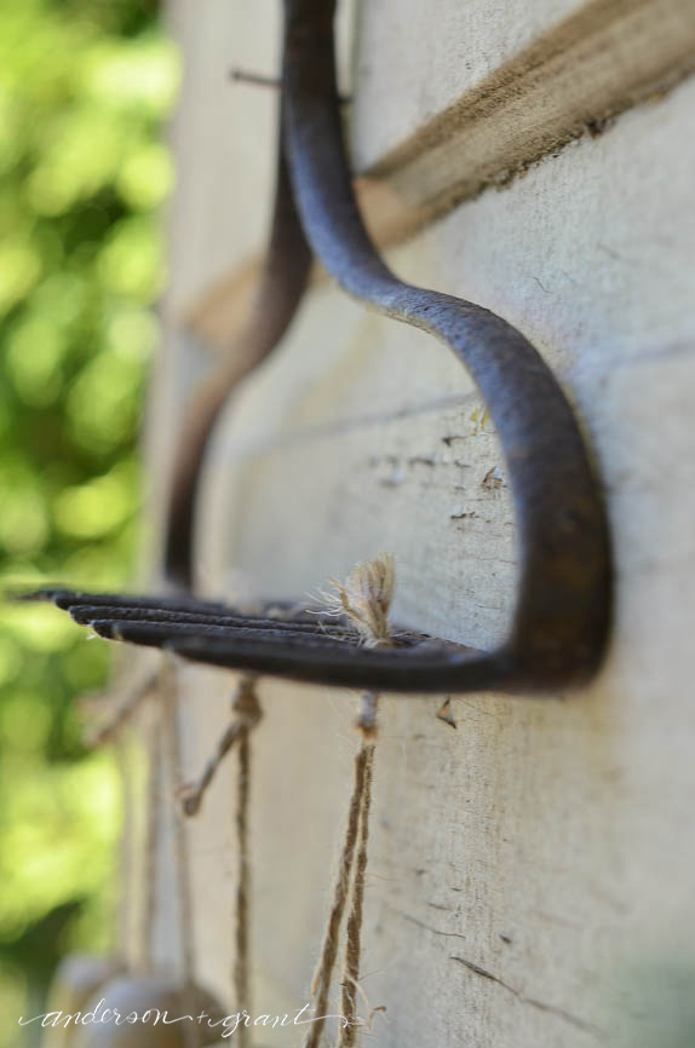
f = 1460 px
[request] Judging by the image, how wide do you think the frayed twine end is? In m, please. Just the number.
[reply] 0.013
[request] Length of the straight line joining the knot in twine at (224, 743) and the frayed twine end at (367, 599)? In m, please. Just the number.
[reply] 0.065
